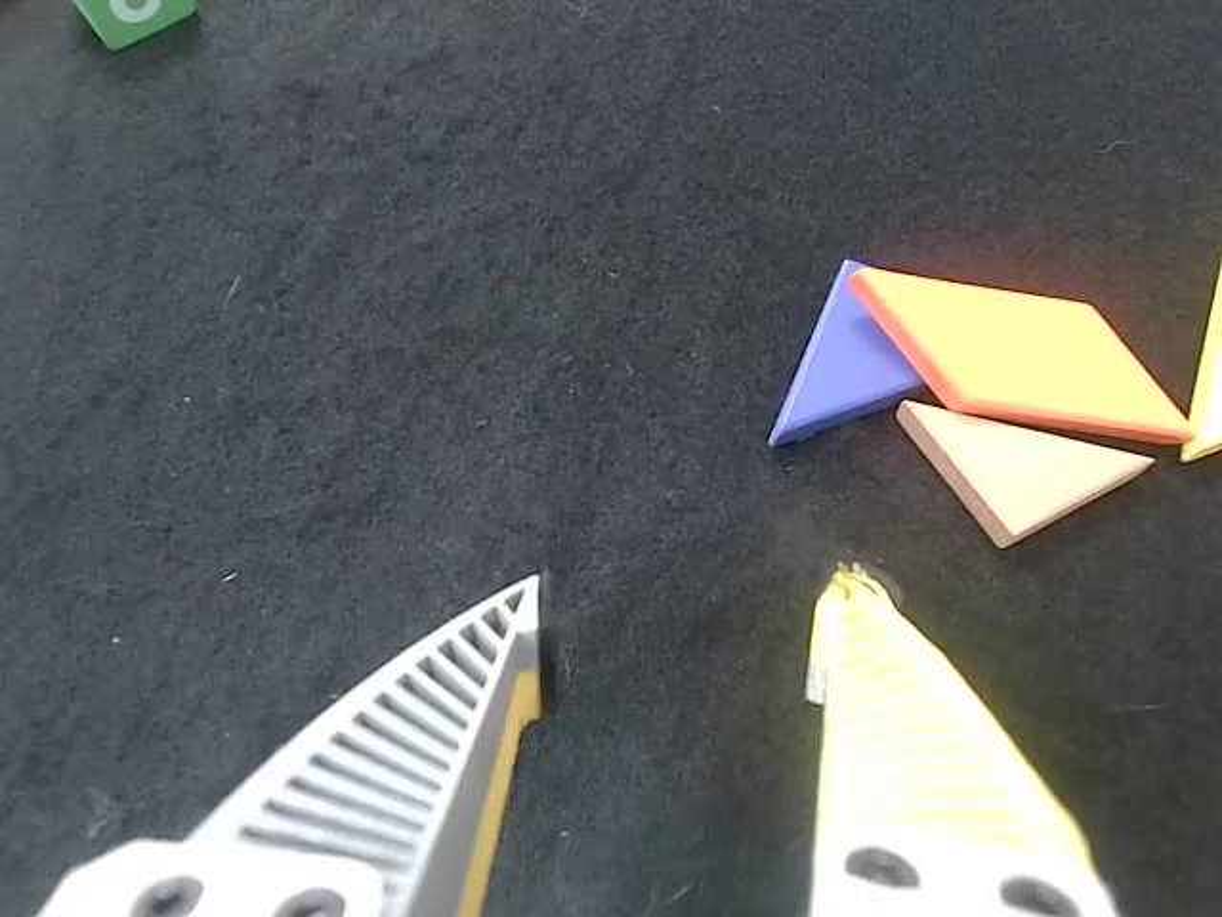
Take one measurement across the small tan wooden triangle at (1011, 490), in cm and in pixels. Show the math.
Actual size ≈ 2.4 cm
Endpoints: (999, 544), (1026, 429)
Size in pixels = √((1026 - 999)² + (544 - 429)²) = 118 px
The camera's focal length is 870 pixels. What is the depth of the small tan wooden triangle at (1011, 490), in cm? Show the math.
Depth = focal length × actual size / size in pixels = 870 × 2.4 / 118 = 17.7 cm
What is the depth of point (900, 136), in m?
0.220
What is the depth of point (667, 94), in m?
0.230
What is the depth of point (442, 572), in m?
0.179
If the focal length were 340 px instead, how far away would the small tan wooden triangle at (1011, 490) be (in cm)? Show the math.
Depth = focal length × actual size / size in pixels = 340 × 2.4 / 118 = 6.9 cm
